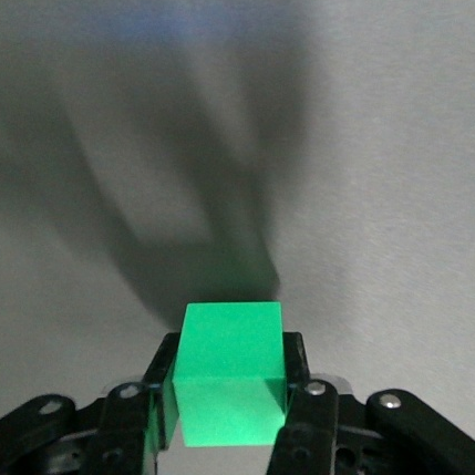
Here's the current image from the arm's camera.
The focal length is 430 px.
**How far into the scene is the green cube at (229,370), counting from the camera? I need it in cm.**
13.5

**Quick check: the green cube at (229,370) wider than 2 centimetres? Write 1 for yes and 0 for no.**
1

